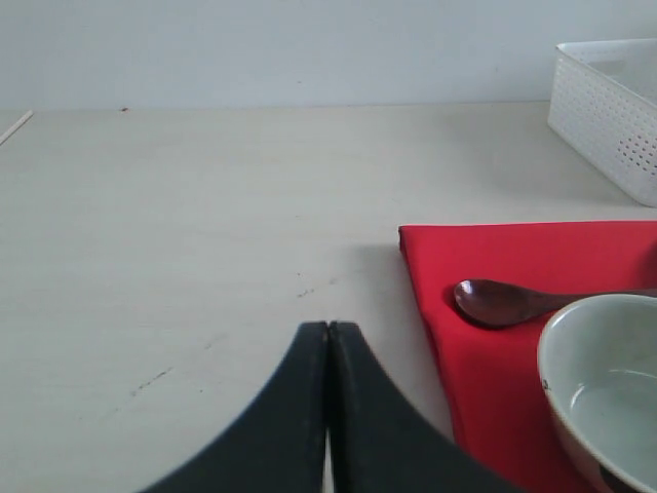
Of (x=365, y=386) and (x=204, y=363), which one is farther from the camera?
(x=204, y=363)

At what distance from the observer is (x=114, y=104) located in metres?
0.687

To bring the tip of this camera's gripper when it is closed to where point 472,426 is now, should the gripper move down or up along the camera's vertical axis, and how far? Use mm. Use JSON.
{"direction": "down", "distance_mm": 81}

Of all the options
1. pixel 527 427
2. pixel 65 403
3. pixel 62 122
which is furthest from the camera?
pixel 62 122

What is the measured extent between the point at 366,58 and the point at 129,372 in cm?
48.4

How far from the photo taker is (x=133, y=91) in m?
0.676

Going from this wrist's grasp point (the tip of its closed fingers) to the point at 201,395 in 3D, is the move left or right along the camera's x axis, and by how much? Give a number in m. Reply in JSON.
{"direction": "left", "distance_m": 0.081}

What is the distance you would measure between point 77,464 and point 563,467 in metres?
0.263

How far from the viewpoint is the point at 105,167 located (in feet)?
1.821

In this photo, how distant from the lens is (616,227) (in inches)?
17.04

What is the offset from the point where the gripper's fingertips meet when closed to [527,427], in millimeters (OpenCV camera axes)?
(109, 81, 163)

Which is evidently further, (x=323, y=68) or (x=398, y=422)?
(x=323, y=68)

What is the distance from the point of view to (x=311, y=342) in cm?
10.5

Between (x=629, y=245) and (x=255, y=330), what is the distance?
0.308 m

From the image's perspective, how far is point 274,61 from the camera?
2.145 ft

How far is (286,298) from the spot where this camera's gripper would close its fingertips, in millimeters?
271

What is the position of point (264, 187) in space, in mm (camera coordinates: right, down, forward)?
(-64, -37, 521)

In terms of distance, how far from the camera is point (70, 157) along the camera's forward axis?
0.575 metres

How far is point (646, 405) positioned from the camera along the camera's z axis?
28.9cm

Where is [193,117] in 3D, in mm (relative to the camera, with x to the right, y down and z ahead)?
(-175, -140, 667)

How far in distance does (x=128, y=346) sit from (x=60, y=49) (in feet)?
1.518

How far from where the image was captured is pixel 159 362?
343mm

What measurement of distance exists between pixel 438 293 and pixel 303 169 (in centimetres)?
24.0

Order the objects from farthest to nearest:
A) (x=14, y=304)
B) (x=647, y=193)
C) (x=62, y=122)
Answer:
(x=62, y=122) → (x=647, y=193) → (x=14, y=304)

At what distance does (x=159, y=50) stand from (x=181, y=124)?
0.095m

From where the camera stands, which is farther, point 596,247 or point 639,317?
point 596,247

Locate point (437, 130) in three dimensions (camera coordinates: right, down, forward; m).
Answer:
(0.138, -0.115, 0.626)
